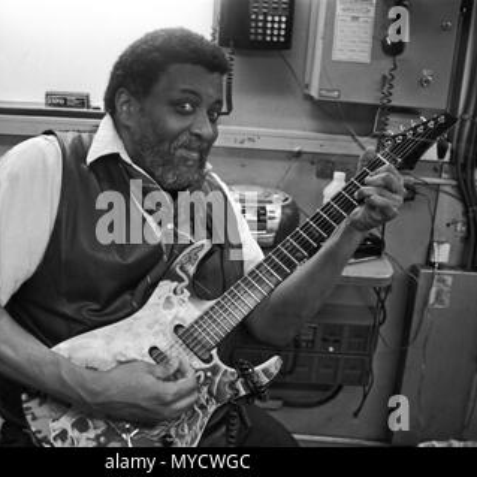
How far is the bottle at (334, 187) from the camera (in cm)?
193.3
